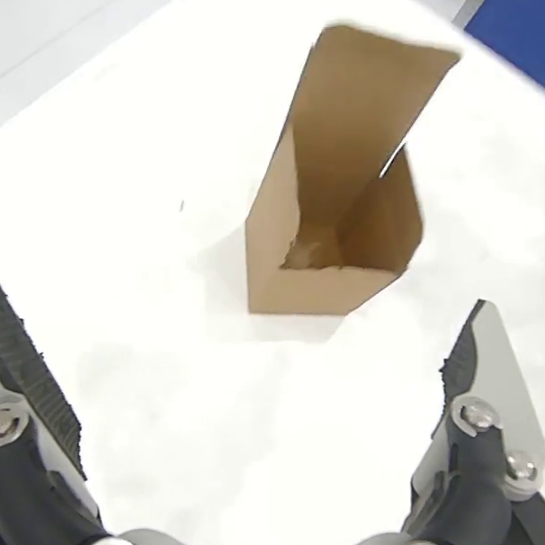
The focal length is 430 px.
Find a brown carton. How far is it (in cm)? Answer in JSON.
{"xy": [333, 221], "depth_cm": 35.7}
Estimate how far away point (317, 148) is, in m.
0.282
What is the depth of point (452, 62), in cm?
22.6
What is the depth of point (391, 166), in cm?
29.3
